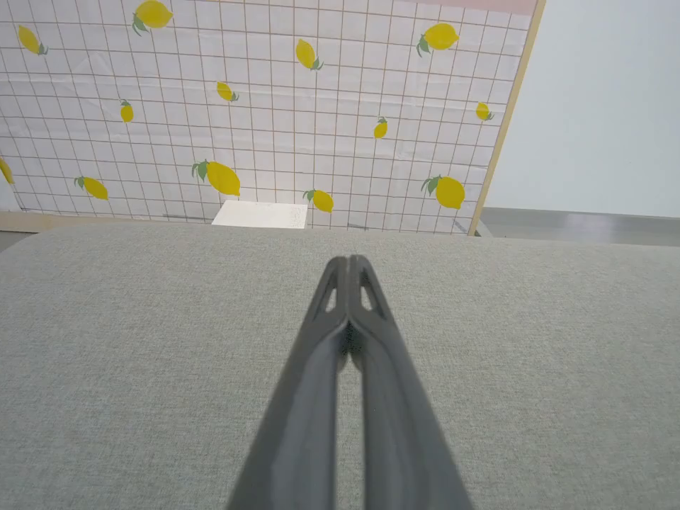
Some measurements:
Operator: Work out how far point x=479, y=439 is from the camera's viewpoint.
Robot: That's 21.0 centimetres.
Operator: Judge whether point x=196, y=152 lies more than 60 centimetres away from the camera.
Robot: yep
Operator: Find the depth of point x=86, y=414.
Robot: Maybe 20.9 centimetres.
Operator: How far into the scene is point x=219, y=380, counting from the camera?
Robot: I'd say 23.4 centimetres.
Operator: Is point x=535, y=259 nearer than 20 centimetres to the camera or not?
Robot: nope
